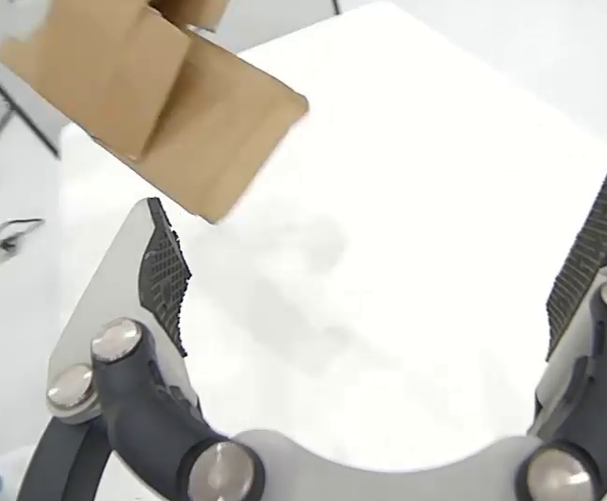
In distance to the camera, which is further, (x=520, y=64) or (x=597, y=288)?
(x=520, y=64)

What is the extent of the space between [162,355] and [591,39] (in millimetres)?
1951

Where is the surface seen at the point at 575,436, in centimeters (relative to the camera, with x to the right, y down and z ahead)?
(3.9, 2.8, 6.2)

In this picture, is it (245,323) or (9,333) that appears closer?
(245,323)

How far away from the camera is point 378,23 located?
0.725 meters

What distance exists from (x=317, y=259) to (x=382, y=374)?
0.455 feet

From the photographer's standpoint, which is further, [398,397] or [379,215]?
[379,215]

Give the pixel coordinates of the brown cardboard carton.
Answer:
[141,55]

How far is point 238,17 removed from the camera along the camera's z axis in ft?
3.063

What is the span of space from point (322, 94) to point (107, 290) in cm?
58.8

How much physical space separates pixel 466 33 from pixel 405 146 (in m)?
1.525

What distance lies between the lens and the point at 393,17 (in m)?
0.723

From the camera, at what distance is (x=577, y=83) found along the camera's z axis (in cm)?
135.9

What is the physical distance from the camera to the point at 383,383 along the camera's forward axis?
14.91 inches

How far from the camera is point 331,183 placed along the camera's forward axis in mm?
531

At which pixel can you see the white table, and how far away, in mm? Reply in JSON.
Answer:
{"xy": [428, 146], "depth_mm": 517}

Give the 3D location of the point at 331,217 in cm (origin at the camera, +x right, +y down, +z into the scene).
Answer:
(2.7, -3.5, 50.0)

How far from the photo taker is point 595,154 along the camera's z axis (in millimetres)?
431

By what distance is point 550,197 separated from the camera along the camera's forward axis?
423 mm
